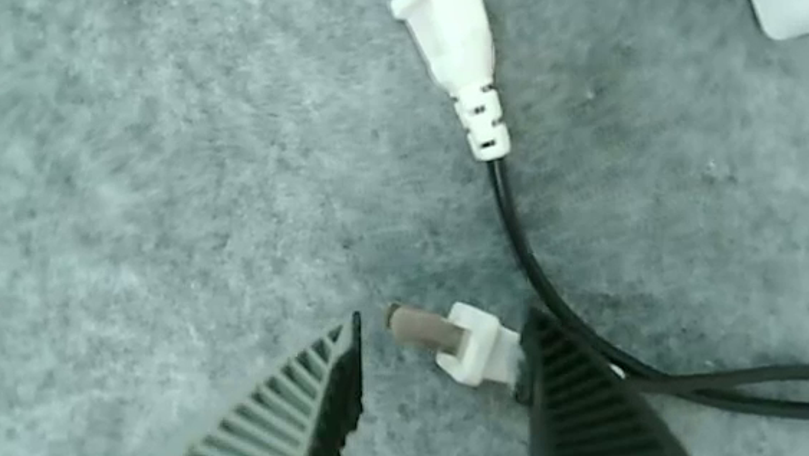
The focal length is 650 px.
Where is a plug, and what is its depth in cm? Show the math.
Location: (440, 6)
Edge pixels: (410, 30), (487, 19)
Size in pixels = sqrt((487 - 410)**2 + (30 - 19)**2) = 78 px
True size ~ 1.4 cm
Depth = focal length * true size / size in pixels = 650 * 1.4 / 78 = 11.7 cm
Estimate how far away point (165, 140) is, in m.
0.122
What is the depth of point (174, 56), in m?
0.120
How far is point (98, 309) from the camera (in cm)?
12.7
